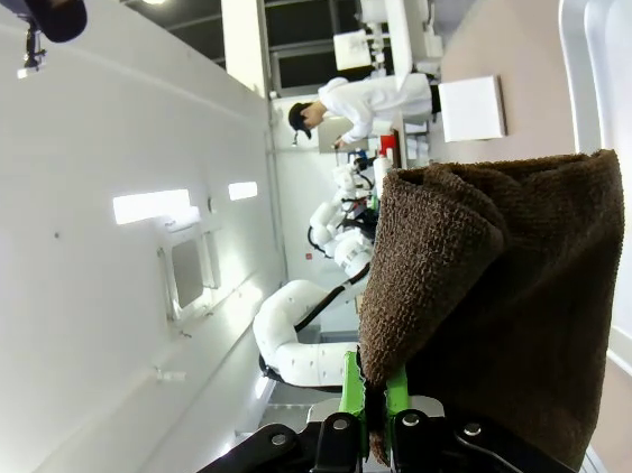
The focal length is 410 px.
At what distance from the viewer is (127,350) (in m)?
2.325

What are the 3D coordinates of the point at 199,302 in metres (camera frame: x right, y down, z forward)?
(-1.008, 0.564, 3.411)

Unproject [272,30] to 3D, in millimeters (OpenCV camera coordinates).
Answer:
(-683, -3412, 6178)

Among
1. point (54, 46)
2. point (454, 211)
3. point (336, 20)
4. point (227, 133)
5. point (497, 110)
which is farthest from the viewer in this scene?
point (336, 20)

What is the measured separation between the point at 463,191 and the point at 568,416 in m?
0.096

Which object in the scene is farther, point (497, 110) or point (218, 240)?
point (218, 240)

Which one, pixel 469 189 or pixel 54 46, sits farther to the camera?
pixel 54 46

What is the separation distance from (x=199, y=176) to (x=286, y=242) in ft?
8.212

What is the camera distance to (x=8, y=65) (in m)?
1.454

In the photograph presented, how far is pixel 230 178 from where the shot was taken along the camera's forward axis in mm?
4469

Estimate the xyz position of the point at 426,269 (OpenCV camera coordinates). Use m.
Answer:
(0.031, 0.009, 0.111)

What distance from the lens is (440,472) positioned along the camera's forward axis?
75 mm

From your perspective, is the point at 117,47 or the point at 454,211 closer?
the point at 454,211

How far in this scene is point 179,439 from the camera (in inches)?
107.52

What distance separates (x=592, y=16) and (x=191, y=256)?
11.066ft

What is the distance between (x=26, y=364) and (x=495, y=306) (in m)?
2.038

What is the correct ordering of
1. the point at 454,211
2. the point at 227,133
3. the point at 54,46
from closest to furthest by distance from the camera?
the point at 454,211
the point at 54,46
the point at 227,133

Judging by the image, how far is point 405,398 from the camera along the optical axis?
0.357ft

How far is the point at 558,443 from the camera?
0.120 meters

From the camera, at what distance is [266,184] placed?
5.863m

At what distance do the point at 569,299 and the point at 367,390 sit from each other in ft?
0.252

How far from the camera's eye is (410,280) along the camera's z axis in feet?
0.375

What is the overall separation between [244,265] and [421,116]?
284.5 cm
